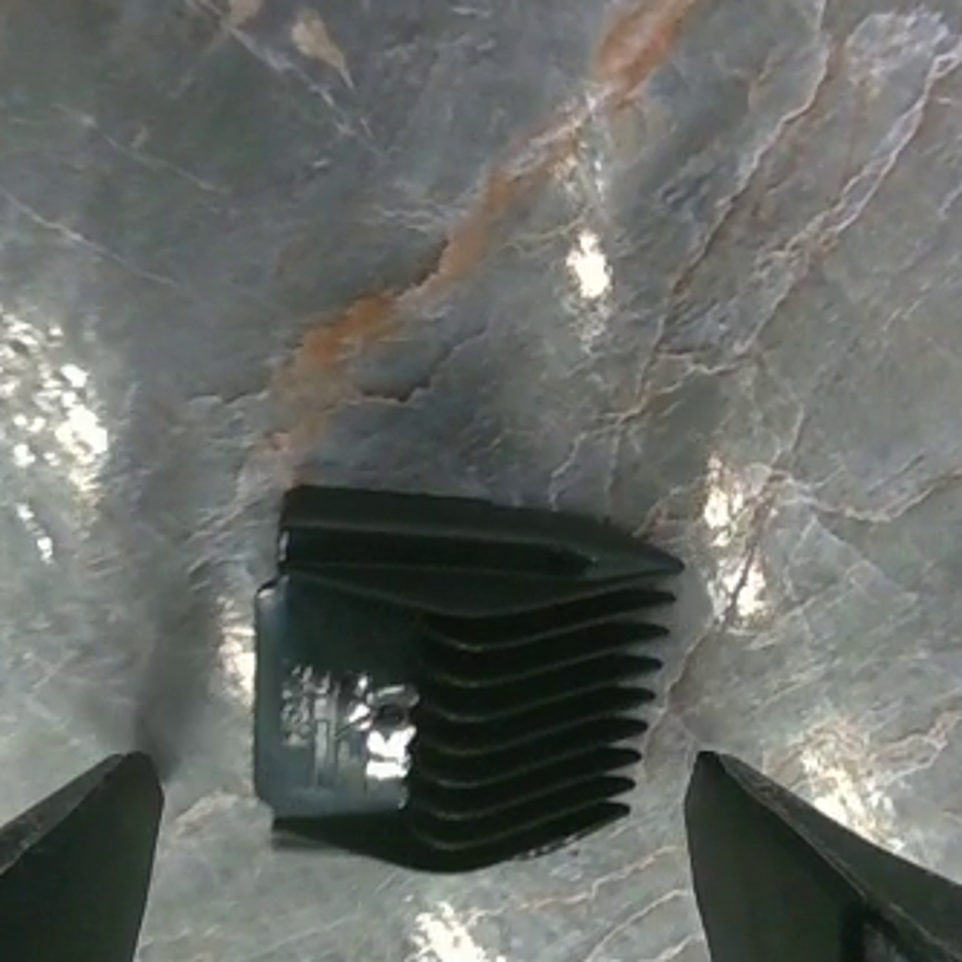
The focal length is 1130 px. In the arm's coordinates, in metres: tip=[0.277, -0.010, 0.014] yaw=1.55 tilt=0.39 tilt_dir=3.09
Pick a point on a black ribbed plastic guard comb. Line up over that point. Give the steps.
Black ribbed plastic guard comb: pixel (452, 665)
Where the gripper would land: (422, 784)
Offset right in the image: about 0.004 m
Offset up in the image: about 0.019 m
Image right, in the arm's axes = (cos(yaw), sin(yaw)) = (cos(1.55), sin(1.55)) = (0.021, 1.000)
Image up, in the arm's axes = (-sin(yaw), cos(yaw)) = (-1.000, 0.021)
Move = offset right * image right + offset up * image up = 0.004 * (0.021, 1.000) + 0.019 * (-1.000, 0.021) = (-0.019, 0.004) m
Goal = tip + move = (0.277, -0.010) + (-0.019, 0.004) = (0.258, -0.006) m
Length of the move = sqrt((-0.019)^2 + 0.004^2) = 0.019 m
Lined up already (within 0.02 m)? 0.019 < 0.02, so yes
